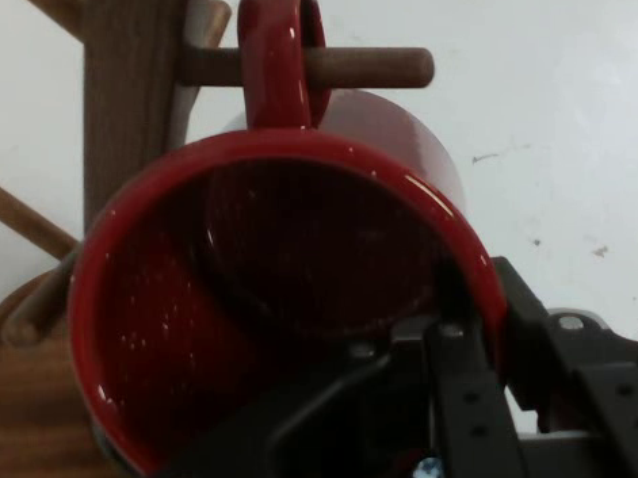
The camera sees pixel column 576, row 245 at a depth of fifty-six centimetres.
Looking through the camera, pixel column 538, row 165 is about fifty-eight centimetres away.
The distance from the camera to the wooden peg seen at column 319, row 68 is eighteen centimetres.
From the viewpoint of this photo, pixel column 99, row 34 is eighteen centimetres away.
Depth-wise, of pixel column 23, row 333 and pixel column 534, row 64, the nearer is pixel column 23, row 333.
The distance between the lens and pixel column 263, row 465 is twelve centimetres.
The range from the camera to pixel column 26, row 72 is forty-nine centimetres.
A straight line from the wooden peg seen at column 319, row 68 to pixel column 534, row 64 would be forty-nine centimetres long.
